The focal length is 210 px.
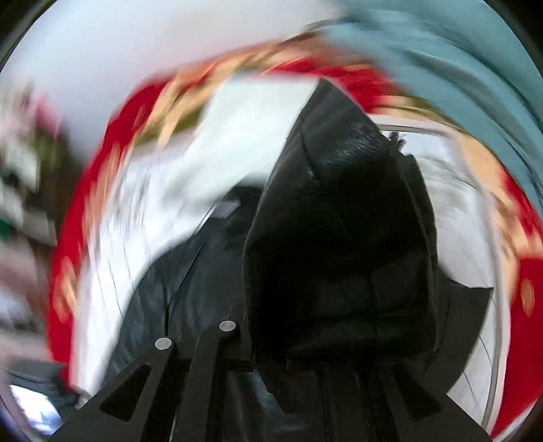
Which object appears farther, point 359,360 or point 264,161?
point 264,161

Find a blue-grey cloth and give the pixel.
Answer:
[458,61]

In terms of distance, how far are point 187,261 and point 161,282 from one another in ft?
0.158

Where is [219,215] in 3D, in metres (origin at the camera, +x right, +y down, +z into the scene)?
(-0.066, -0.021, 0.261)

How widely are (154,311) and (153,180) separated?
249 millimetres

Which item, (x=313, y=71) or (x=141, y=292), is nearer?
(x=141, y=292)

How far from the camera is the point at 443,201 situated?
0.709ft

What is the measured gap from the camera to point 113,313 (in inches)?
9.90

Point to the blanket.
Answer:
(237,136)

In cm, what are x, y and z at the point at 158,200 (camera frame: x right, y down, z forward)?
(-19.4, -5.4, 32.2)

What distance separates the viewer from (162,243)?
0.929 ft

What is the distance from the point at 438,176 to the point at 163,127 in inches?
23.82

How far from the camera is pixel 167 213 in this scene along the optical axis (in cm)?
30.4

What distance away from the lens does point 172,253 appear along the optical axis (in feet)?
0.832

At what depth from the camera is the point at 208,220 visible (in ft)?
0.863

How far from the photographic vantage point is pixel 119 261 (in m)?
0.291

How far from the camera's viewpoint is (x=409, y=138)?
26.9 cm

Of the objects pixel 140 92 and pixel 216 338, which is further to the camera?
pixel 140 92

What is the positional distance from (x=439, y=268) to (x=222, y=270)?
0.805 ft
